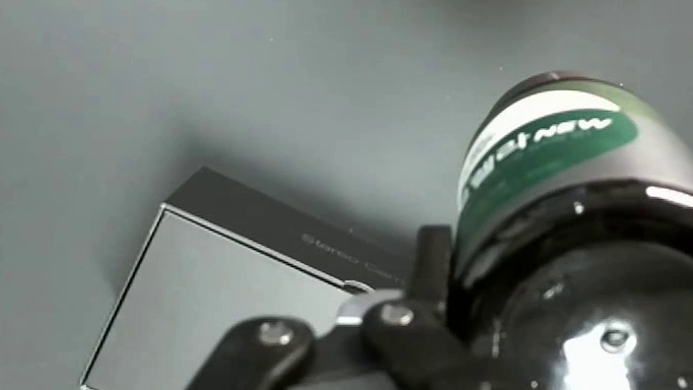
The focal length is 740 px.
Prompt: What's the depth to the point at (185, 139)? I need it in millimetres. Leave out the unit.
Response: 420

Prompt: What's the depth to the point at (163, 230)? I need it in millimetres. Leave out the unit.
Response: 351

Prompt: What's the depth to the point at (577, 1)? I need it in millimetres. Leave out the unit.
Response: 387

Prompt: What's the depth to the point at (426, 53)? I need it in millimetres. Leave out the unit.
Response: 400

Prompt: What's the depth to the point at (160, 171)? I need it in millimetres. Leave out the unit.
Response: 426

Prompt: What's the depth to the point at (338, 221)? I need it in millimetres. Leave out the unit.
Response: 427

